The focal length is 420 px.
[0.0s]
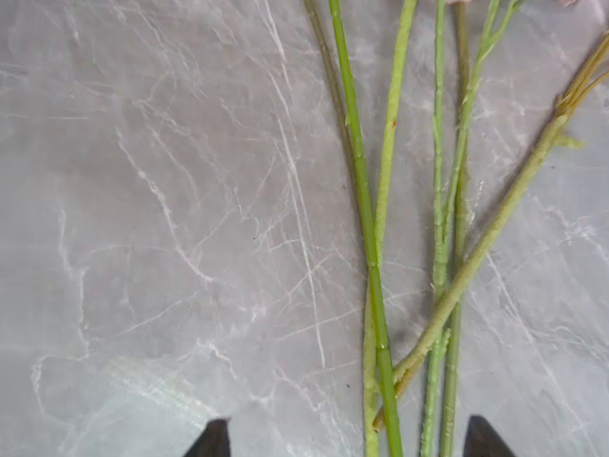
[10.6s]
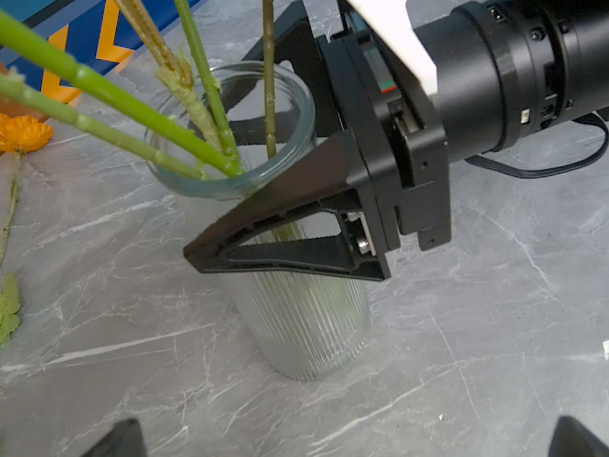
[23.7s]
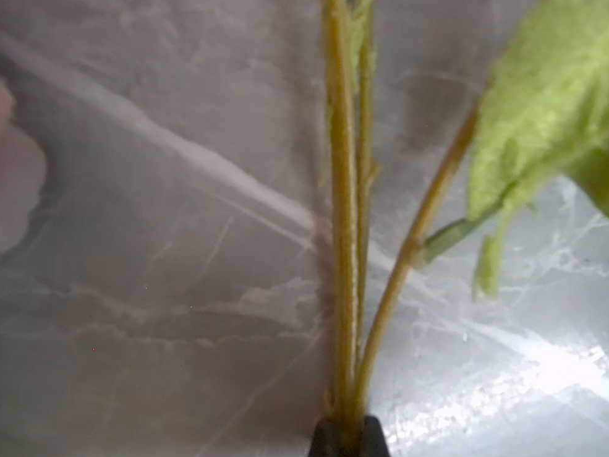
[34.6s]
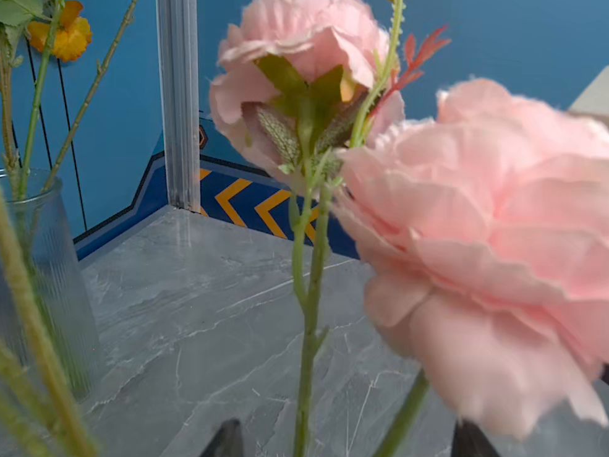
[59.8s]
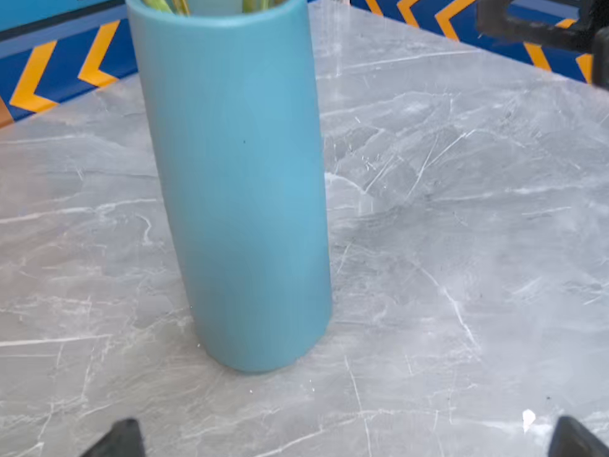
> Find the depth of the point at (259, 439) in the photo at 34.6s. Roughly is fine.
409 mm
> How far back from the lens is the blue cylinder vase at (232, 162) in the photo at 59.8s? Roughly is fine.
181 mm
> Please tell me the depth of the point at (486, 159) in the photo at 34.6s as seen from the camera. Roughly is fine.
81 mm
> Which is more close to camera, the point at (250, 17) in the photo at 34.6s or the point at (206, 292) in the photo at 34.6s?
the point at (250, 17) in the photo at 34.6s
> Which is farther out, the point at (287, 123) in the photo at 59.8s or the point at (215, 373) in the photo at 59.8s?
the point at (215, 373) in the photo at 59.8s
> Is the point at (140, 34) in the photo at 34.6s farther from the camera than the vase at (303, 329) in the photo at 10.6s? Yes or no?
yes
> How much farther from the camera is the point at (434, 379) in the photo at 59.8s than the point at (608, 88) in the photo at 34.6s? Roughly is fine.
167 mm
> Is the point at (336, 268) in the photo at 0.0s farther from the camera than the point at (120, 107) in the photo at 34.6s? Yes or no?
no
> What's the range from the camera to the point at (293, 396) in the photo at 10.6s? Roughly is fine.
305 mm
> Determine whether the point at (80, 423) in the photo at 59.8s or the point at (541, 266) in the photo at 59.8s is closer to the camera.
the point at (80, 423) in the photo at 59.8s
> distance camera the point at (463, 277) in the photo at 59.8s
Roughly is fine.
335 mm
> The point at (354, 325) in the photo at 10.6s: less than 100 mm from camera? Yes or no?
no
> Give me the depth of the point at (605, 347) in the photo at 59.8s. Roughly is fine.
287 mm
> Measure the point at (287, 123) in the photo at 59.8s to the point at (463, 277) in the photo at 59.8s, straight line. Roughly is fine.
224 mm
